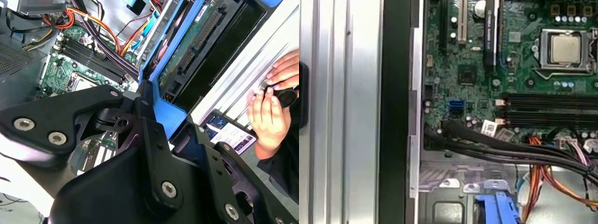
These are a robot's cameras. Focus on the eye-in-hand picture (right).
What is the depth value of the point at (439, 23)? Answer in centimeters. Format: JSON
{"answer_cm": 40.7}
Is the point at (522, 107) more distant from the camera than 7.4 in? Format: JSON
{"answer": true}
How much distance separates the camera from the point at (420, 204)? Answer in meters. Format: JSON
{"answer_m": 0.414}
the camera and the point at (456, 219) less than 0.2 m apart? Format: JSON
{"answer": false}
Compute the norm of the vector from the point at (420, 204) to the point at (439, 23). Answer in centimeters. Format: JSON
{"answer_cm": 20.7}
